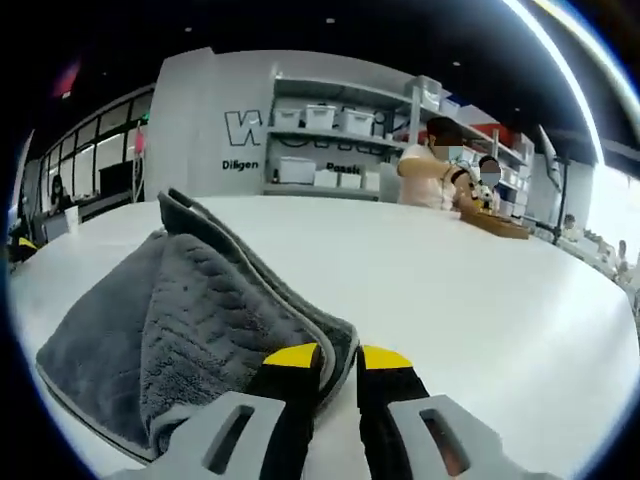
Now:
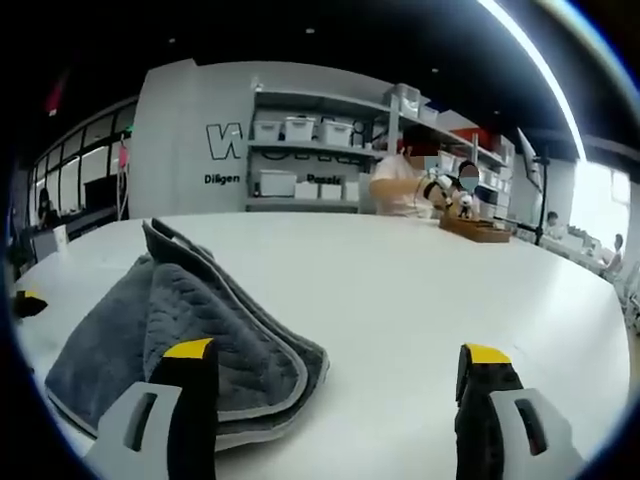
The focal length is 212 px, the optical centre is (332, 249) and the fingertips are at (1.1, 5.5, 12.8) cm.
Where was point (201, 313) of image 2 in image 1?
[217, 285]
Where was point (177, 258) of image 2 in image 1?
[193, 229]
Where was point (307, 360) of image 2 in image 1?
[334, 340]
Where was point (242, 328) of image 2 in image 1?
[262, 303]
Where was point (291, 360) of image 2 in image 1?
[316, 340]
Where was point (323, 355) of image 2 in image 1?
[352, 333]
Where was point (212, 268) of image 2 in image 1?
[231, 239]
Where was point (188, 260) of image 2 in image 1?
[205, 230]
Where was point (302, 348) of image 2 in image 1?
[328, 326]
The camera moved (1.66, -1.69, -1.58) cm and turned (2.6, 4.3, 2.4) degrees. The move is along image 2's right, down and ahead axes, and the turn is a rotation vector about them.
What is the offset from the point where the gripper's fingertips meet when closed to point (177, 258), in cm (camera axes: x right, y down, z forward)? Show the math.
Match in image 1: (193, 229)
Lens distortion: too large to triangulate
Estimated depth: about 22.3 cm
Right of the camera: about -20.2 cm
Down from the camera: about 1.2 cm
Offset = (right, down, depth) - fingertips = (-20.2, 1.2, 22.3) - (1.1, 5.5, 12.8) = (-21.3, -4.3, 9.5) cm
Would closing now pinch that exact spot? no
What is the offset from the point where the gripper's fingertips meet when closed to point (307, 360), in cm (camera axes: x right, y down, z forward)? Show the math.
Match in image 1: (334, 340)
Lens distortion: too large to triangulate
Estimated depth: about 16.9 cm
Right of the camera: about -2.2 cm
Down from the camera: about 9.9 cm
Offset = (right, down, depth) - fingertips = (-2.2, 9.9, 16.9) - (1.1, 5.5, 12.8) = (-3.3, 4.4, 4.1) cm
Would closing now pinch that exact spot? no
